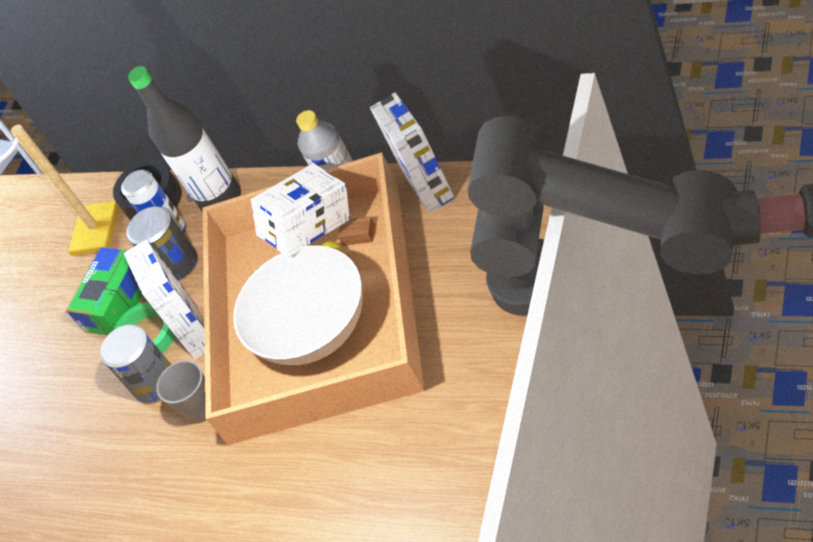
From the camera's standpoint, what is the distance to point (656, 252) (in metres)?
2.951

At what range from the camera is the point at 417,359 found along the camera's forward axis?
2.113 metres

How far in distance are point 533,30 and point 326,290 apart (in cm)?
60.8

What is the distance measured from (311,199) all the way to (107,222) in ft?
1.517

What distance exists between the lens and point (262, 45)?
2701mm

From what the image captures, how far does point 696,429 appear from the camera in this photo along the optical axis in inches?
107.98

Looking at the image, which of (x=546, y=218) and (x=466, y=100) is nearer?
(x=546, y=218)

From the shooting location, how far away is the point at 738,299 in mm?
3094

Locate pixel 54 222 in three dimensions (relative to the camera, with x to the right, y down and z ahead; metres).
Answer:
(-0.603, -0.083, 2.556)

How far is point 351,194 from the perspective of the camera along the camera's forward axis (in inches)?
92.37

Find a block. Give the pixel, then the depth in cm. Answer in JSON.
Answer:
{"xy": [356, 231], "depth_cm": 228.1}

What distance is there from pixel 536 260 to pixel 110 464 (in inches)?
27.52

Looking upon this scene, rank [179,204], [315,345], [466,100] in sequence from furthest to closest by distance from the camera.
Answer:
[466,100]
[179,204]
[315,345]

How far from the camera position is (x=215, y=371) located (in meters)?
2.166

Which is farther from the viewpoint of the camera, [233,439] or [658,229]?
[233,439]

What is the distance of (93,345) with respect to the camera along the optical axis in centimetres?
235.4

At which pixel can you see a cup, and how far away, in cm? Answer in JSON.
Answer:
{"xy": [184, 389], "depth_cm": 220.3}

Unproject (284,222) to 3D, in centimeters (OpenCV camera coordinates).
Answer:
(-17.7, -7.1, 217.0)

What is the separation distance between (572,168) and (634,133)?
32.04 inches
